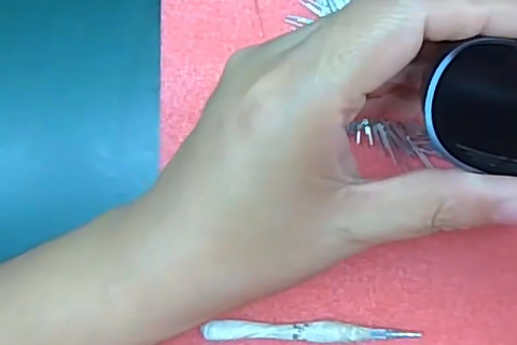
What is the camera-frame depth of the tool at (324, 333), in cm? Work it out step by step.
Opposite edges: (200, 332), (420, 333)
True size parallel to the image plane ~ 11.3 cm
Size in pixels = sqrt((420 - 200)**2 + (333 - 332)**2) = 220 px
Focal length ~ 620 px
Distance = focal length * true size / size in pixels = 620 * 11.3 / 220 = 31.8 cm
